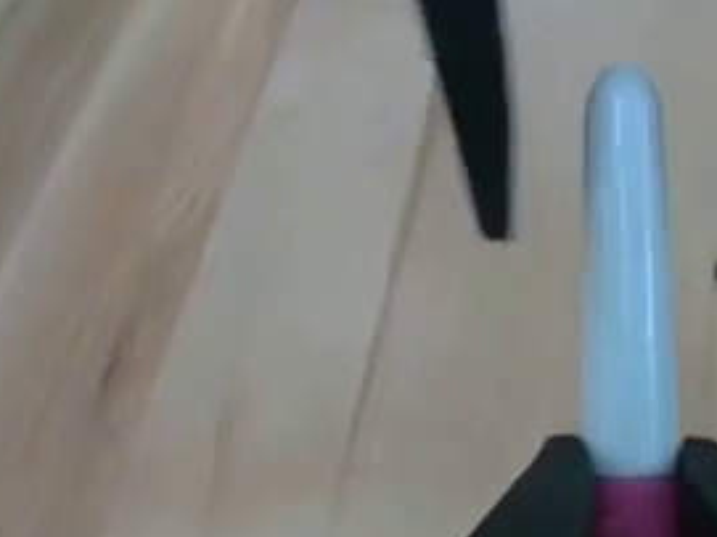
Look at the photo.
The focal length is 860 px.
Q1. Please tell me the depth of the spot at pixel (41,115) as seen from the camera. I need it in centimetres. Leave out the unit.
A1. 25

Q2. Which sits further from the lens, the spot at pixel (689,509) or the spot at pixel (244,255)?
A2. spot at pixel (244,255)

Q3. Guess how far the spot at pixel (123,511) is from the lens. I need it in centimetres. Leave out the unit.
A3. 18

